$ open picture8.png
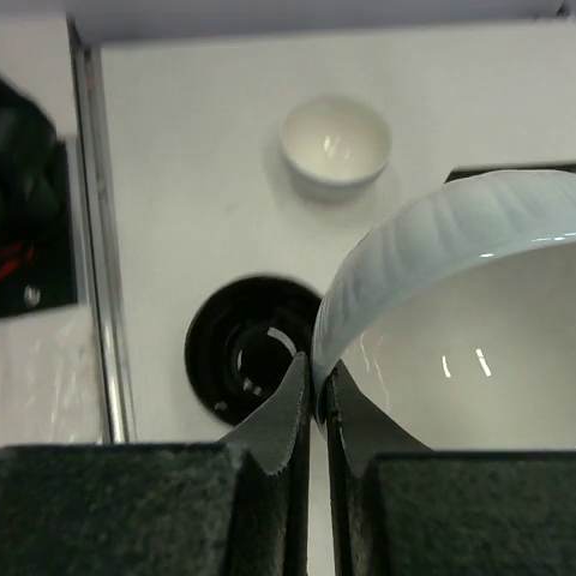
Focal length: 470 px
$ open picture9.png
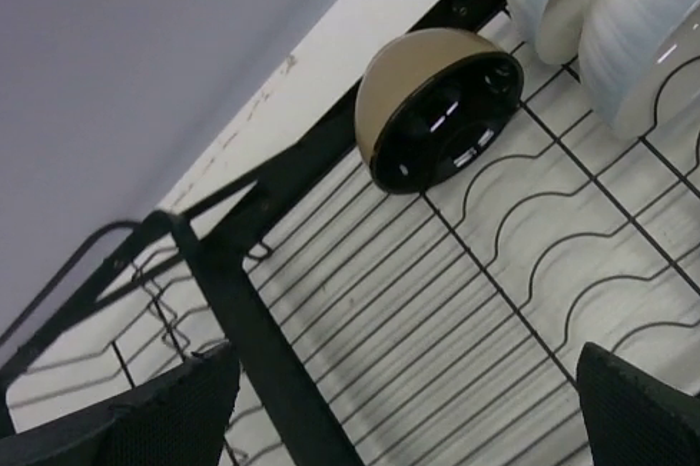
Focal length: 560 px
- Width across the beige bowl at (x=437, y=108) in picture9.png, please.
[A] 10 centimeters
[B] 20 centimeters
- A
